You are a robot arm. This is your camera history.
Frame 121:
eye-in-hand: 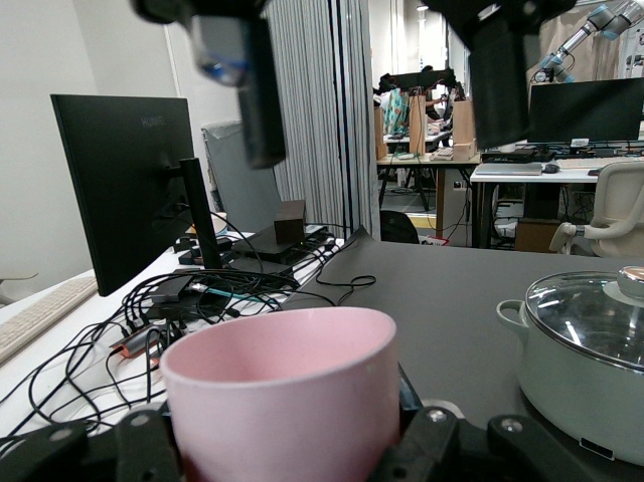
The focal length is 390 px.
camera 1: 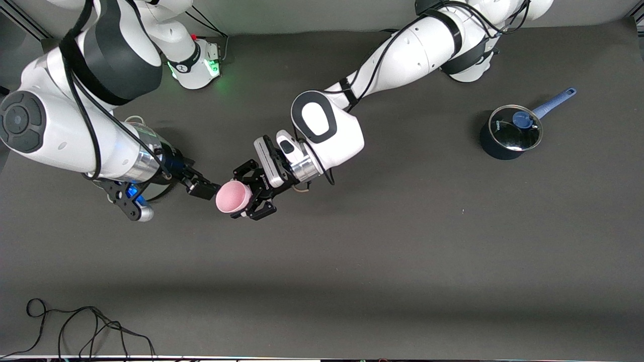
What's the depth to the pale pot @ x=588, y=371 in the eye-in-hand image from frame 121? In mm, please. Roughly 419 mm.
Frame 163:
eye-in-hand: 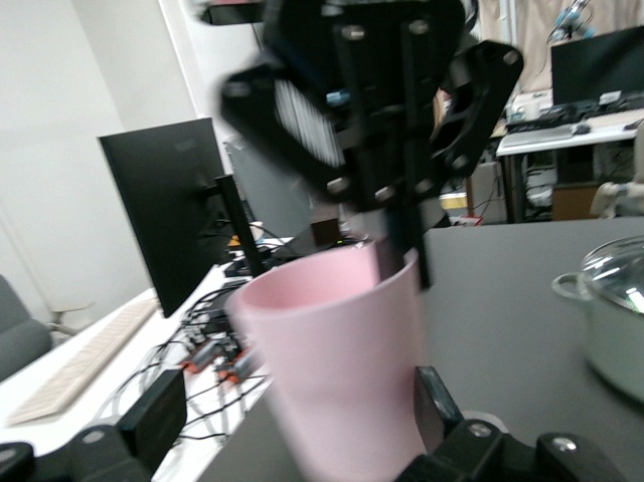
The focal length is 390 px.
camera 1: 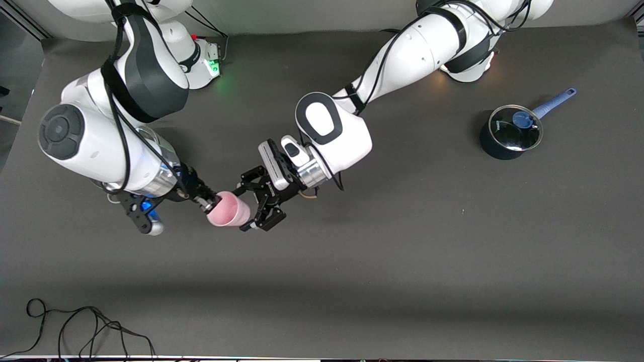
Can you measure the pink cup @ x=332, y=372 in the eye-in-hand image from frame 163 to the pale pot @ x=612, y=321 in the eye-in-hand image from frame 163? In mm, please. Roughly 465 mm.
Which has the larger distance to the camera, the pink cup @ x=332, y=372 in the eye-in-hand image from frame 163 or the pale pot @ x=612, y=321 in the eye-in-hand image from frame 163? The pale pot.
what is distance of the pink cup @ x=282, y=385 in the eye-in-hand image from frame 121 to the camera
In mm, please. Roughly 91 mm.
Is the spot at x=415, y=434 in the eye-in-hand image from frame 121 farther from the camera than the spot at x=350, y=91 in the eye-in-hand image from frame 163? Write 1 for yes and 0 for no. 0
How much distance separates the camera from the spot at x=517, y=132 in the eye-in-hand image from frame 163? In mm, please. Roughly 2237 mm.
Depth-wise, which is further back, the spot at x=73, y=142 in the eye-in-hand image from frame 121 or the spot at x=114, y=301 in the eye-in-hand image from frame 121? The spot at x=114, y=301 in the eye-in-hand image from frame 121.
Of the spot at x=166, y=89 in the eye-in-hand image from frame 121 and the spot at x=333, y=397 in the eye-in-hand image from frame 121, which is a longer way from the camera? The spot at x=166, y=89 in the eye-in-hand image from frame 121.
